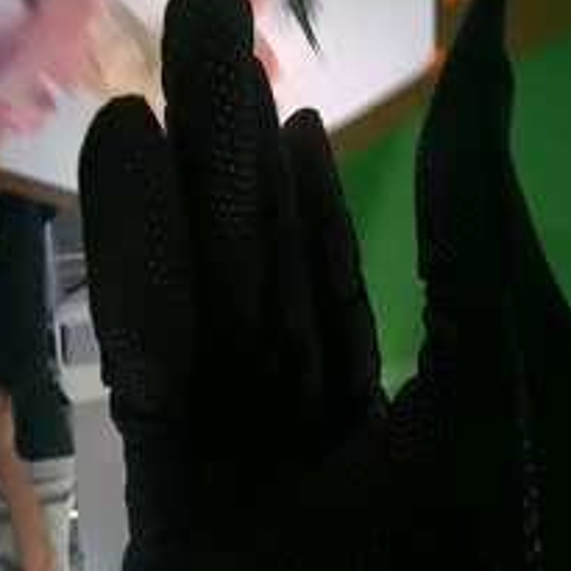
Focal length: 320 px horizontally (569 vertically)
- Distance of pixel x=346, y=45 from the lens? A rough figure will do.
- It's 23 cm away.
- camera to pixel x=382, y=90 distance pls
A rough figure will do.
- Looks like 29 cm.
- What's the depth of pixel x=59, y=355 in this frame? A rough figure will do.
- Somewhere near 237 cm.
